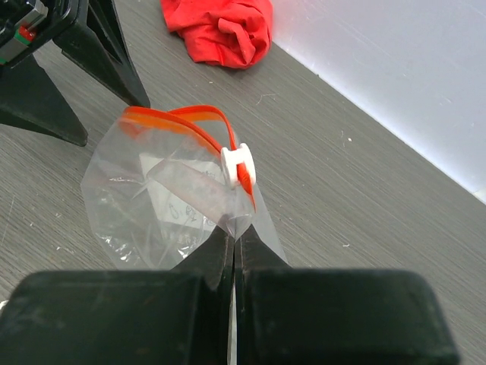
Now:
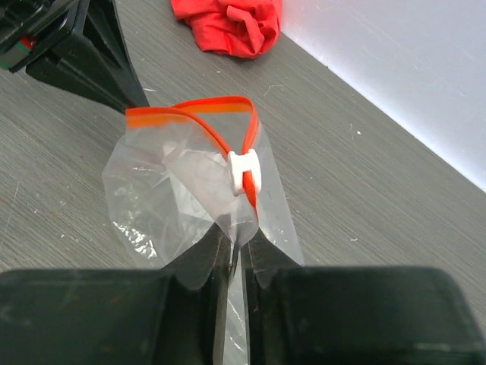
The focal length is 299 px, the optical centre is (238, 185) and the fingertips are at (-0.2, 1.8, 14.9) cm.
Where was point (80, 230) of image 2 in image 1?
[76, 241]
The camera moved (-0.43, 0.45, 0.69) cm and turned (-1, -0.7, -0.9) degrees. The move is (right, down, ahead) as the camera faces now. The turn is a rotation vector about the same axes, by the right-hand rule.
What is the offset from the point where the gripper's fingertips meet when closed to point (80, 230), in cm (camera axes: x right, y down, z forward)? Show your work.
Match in image 1: (76, 241)
Lens distortion: small
With the camera's turn undone = (76, 241) rotated by (1, 0.7, 0.9) degrees = (80, 233)
Shift in y = 233 - 230 = 3 px, too small to triangulate
Estimated depth ≈ 28.4 cm
Right of the camera ≈ -15.2 cm
Down from the camera ≈ 4.2 cm
Offset = (right, down, depth) - fingertips = (-15.2, 4.2, 28.4) - (-0.2, 1.8, 14.9) = (-15.0, 2.4, 13.5) cm
Would the fingertips close on that exact spot? no
